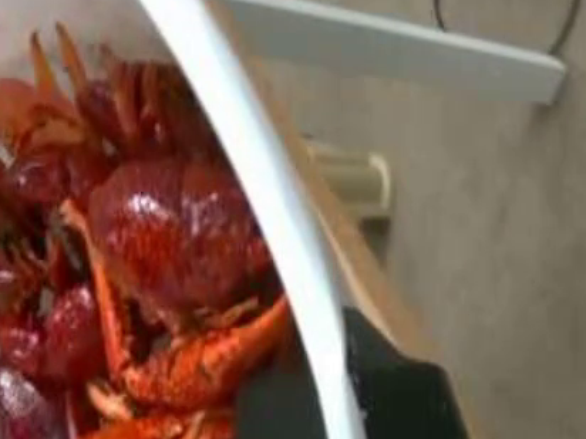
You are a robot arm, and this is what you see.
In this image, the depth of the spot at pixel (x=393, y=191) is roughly 140.2 centimetres.
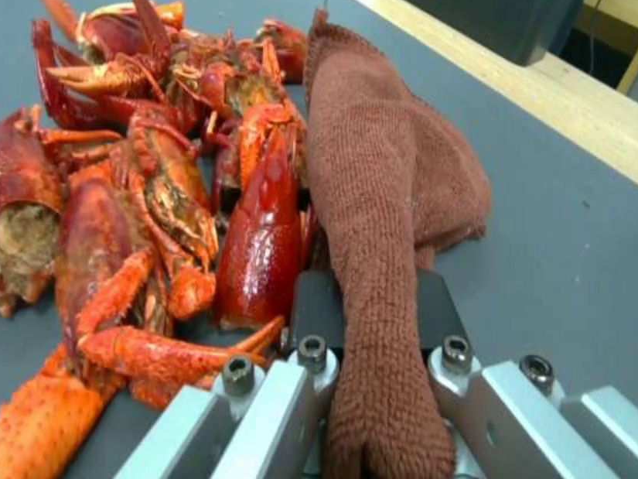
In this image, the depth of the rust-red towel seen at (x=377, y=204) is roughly 11.1 centimetres.
